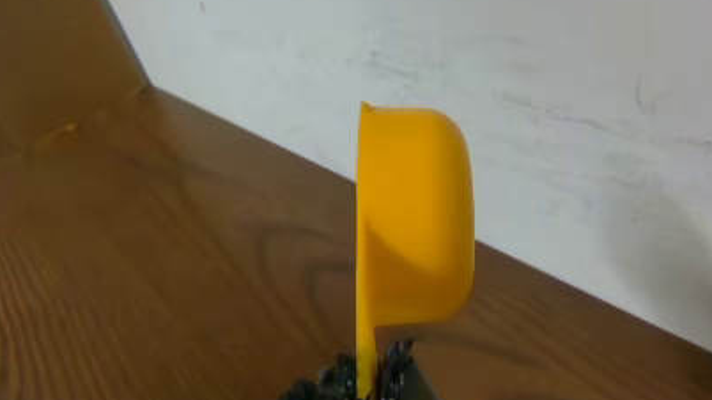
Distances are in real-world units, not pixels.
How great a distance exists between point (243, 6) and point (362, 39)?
170 millimetres

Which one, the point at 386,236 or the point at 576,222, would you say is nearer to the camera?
the point at 386,236

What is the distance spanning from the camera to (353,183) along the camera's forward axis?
22.65 inches

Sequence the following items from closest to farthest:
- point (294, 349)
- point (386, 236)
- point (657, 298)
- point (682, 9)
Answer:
1. point (386, 236)
2. point (682, 9)
3. point (657, 298)
4. point (294, 349)

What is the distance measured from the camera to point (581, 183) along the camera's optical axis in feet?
1.116

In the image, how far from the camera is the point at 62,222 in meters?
0.677

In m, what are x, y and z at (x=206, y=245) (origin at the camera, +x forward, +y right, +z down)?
(0.562, -0.146, 0.044)

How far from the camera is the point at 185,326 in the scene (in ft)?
1.573

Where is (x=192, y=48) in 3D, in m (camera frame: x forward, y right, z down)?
(0.711, -0.202, -0.187)

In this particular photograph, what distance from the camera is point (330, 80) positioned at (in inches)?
19.46

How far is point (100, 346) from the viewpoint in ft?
1.602

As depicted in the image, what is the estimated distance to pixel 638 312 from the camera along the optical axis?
14.43 inches

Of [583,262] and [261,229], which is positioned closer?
[583,262]

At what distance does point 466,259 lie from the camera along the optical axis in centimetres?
10.1

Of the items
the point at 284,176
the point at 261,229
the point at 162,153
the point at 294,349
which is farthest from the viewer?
the point at 162,153

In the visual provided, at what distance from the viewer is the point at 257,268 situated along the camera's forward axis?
0.512 meters

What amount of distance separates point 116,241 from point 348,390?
0.580m

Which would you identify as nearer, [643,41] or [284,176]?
[643,41]

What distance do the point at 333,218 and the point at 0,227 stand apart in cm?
45.2

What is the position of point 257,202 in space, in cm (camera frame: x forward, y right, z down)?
(59.4, -10.1, 0.3)

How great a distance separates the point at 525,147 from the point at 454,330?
0.136 m

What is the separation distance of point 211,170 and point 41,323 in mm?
241

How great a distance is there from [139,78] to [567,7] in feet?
2.635
